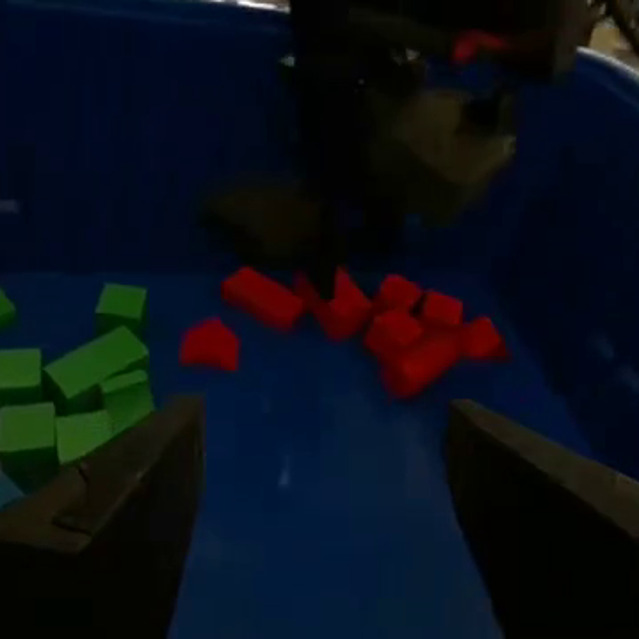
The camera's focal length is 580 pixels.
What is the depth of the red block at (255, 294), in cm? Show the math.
Actual size ~ 6.1 cm
Opposite edges: (228, 278), (295, 317)
Apparent size = sqrt((295 - 228)**2 + (317 - 278)**2) = 78 px
Distance from the camera = focal length * actual size / apparent size = 580 * 6.1 / 78 = 45.4 cm
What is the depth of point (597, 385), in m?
0.407
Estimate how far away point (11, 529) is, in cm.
6.0
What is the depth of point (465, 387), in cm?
43.4
